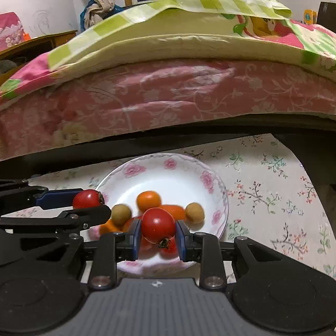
Operator: In this picture, how far from the camera is the spot at (35,246)? (Unit: meters) Tell me briefly.
Robot: Somewhere near 0.087 metres.
Operator: What's the distance from my viewpoint to the floral cloth at (271,180)? (Unit: meters) Tell me briefly.
Robot: 0.268 metres, roughly.
Operator: Which of these two is further from the camera: the spot at (264,178), the spot at (192,205)? Tell me briefly.
Robot: I think the spot at (264,178).
Operator: Distance from camera: which is greater, the spot at (102,150) or the spot at (122,192)? Tell me briefly.
Robot: The spot at (102,150).
